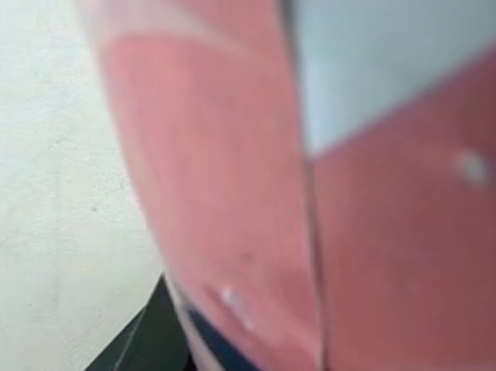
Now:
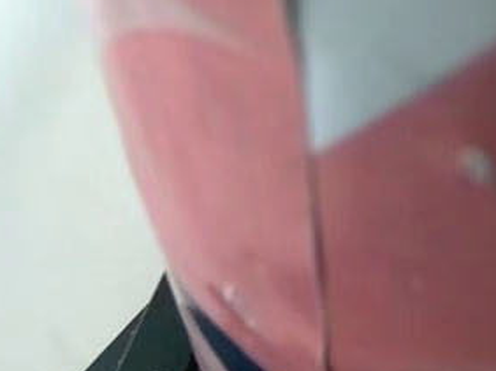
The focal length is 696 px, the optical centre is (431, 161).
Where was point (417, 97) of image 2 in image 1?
moved
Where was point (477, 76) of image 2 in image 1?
moved
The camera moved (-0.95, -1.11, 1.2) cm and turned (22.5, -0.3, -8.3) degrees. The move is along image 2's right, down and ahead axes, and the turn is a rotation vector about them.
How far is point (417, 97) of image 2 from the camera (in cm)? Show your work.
Match in image 1: it moved, so can't triangulate
Estimated depth ≈ 4.2 cm
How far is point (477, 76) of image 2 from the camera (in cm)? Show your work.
Match in image 1: it moved, so can't triangulate
Estimated depth ≈ 4.1 cm
